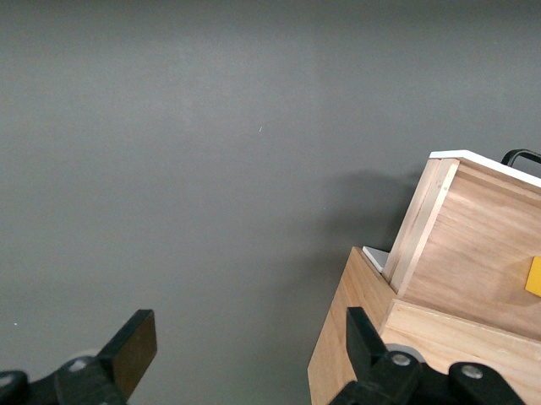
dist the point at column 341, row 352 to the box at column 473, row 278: 0.21 meters
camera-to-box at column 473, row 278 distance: 0.46 meters
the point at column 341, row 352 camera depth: 0.47 meters
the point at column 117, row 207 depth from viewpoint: 0.57 meters
